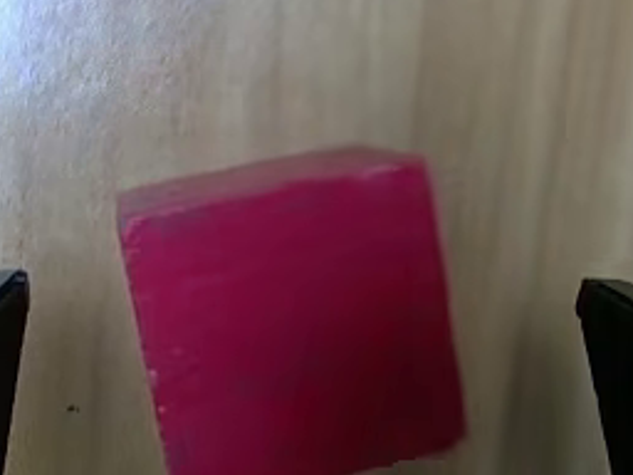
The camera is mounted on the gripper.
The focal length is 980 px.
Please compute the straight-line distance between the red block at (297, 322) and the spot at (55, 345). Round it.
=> 5 cm
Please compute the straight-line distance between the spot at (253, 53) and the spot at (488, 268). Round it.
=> 5 cm
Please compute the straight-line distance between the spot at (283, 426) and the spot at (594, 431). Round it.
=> 8 cm
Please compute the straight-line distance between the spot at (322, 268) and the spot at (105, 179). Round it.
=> 5 cm
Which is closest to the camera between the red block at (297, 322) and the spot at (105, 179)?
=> The red block at (297, 322)
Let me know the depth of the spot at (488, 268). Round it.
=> 17 cm
